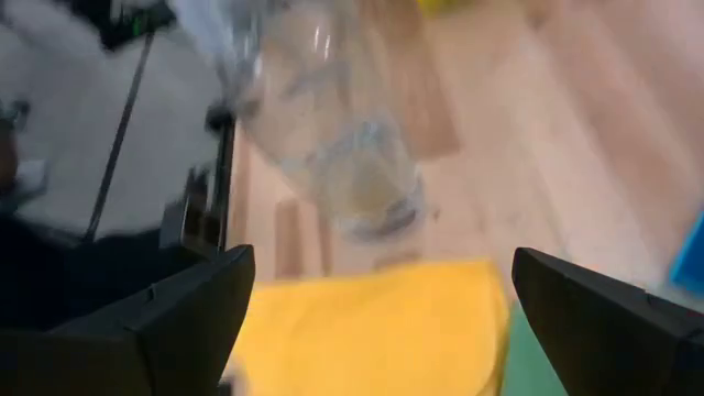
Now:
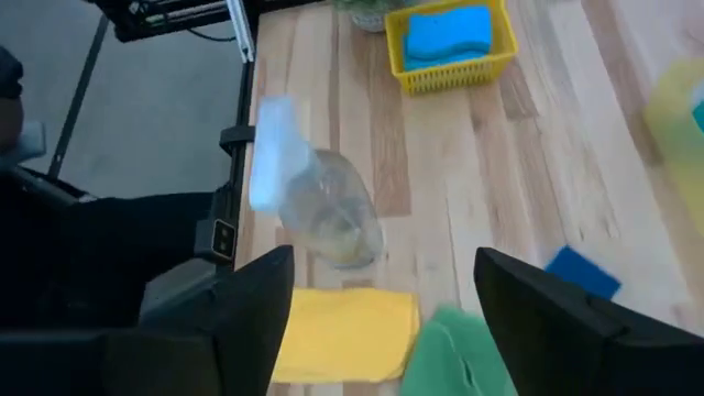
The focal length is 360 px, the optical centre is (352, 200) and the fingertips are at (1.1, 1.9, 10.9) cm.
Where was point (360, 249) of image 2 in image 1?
[392, 195]
